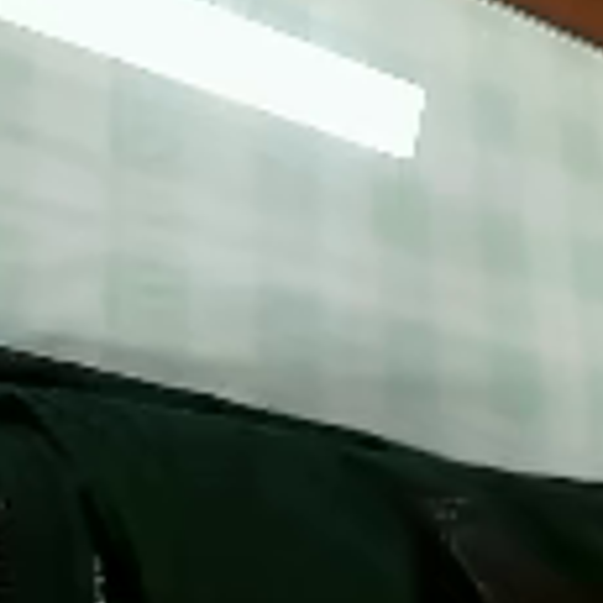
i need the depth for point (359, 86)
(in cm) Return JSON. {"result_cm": 65.3}
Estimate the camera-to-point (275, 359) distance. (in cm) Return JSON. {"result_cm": 56.9}
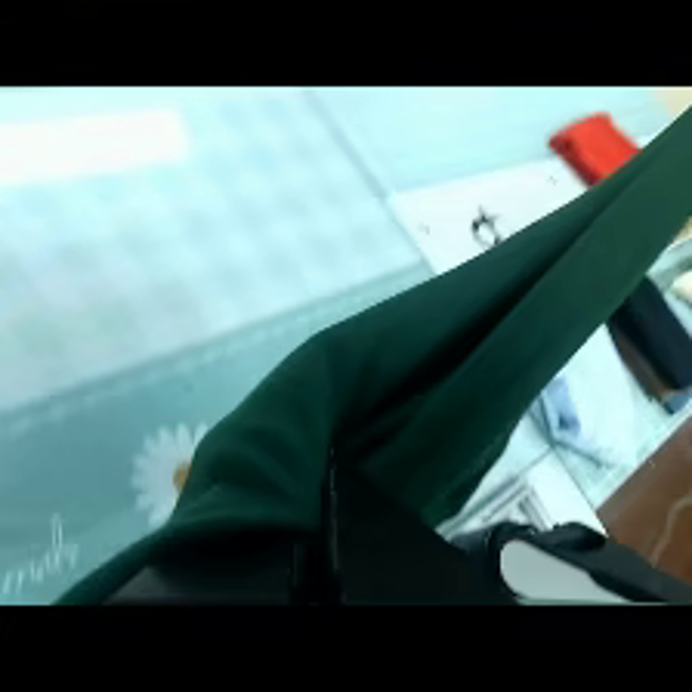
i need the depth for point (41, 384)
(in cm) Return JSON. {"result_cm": 64.9}
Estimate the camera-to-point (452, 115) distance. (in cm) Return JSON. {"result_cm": 116.4}
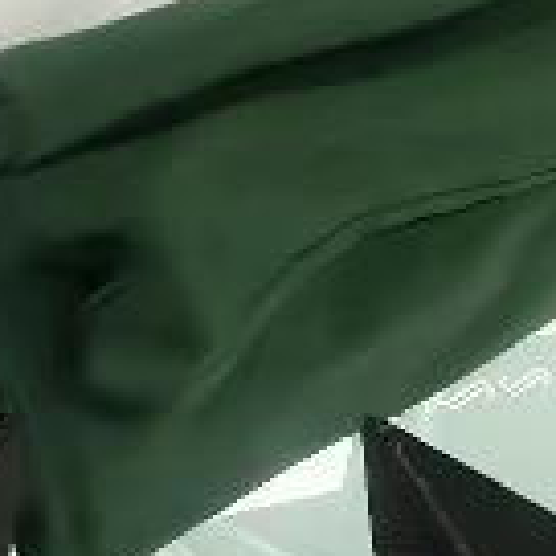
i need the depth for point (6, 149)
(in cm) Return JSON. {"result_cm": 21.5}
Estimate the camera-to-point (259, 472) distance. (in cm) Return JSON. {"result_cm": 29.3}
